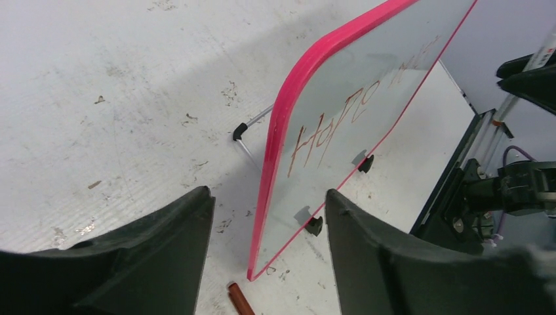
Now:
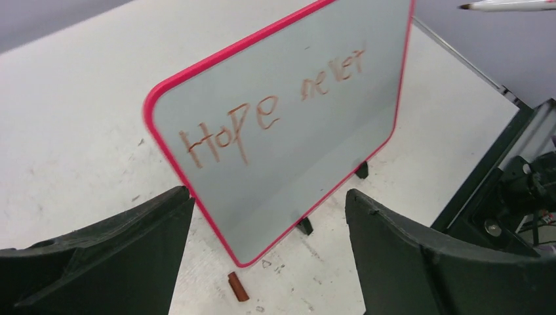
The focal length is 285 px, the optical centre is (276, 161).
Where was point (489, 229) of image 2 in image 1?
[456, 225]
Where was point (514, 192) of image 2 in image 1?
[478, 194]
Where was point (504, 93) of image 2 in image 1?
[463, 96]
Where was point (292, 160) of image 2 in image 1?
[341, 158]
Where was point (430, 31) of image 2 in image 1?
hidden
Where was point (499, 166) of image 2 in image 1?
[461, 166]
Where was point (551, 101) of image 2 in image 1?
[492, 110]
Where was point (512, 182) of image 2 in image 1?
[475, 182]
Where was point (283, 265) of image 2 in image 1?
[288, 270]
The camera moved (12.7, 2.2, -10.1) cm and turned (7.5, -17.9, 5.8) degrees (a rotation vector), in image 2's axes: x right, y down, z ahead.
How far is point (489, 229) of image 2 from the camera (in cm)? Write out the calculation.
Same point in image 1: (456, 225)
Lens distortion: small
Without the rotation = (456, 225) rotated by (-7.5, 17.9, -5.8) degrees = (642, 263)
Shift in x = 642 - 489 = 153 px
Pixels from centre = 642 - 276 = 366 px
Depth = (focal length × move right - pixels from centre × move ahead) / shift = (285 × 12.7 - 366 × (-10.1)) / 153 = (3619.5 - (-3696.6)) / 153 = 7316.1 / 153 = 47.8 cm
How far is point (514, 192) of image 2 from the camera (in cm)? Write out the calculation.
Same point in image 1: (478, 194)
Lens distortion: small
Without the rotation = (478, 194) rotated by (-7.5, 17.9, -5.8) degrees = (672, 218)
Shift in x = 672 - 514 = 158 px
Pixels from centre = 672 - 276 = 396 px
Depth = (focal length × move right - pixels from centre × move ahead) / shift = (285 × 12.7 - 396 × (-10.1)) / 158 = (3619.5 - (-3999.6)) / 158 = 7619.1 / 158 = 48.2 cm
